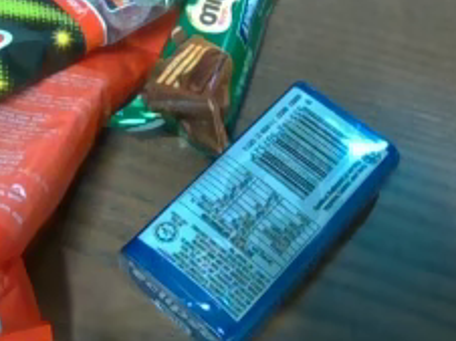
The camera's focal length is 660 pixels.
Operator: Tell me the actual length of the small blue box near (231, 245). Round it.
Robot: 8 cm.
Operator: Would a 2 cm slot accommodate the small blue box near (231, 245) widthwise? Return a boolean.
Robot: False
